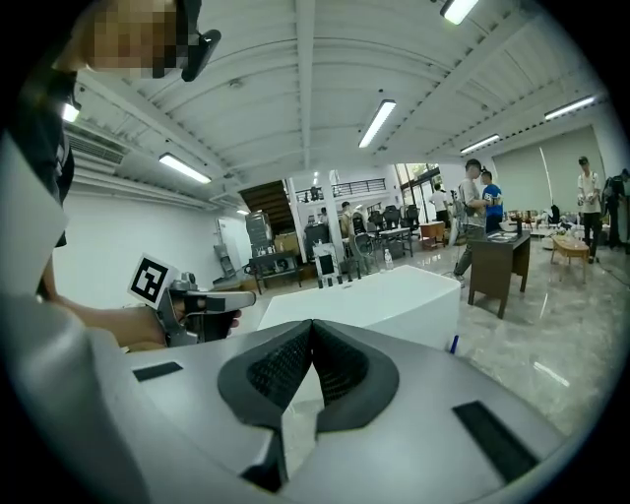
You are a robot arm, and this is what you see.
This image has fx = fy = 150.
Query: Farther one, the surface at 232,199 or the bathtub at pixel 374,295?
Result: The surface at 232,199
Query: Farther one, the surface at 404,158 or the surface at 231,304?
Result: The surface at 404,158
Query: Farther one, the surface at 318,316 or the surface at 260,256?
Result: The surface at 260,256
Query: Farther one, the surface at 207,157 or the surface at 388,152?
Result: The surface at 388,152
Query: Tell me the distance between the surface at 388,152 and the surface at 318,316.
Result: 4.52 metres
Query: Measure the straight-line distance from the bathtub at pixel 374,295 to the surface at 260,256.
Result: 2.76 metres
Query: what's the real distance the surface at 232,199 to the surface at 231,304
Result: 5.22 metres
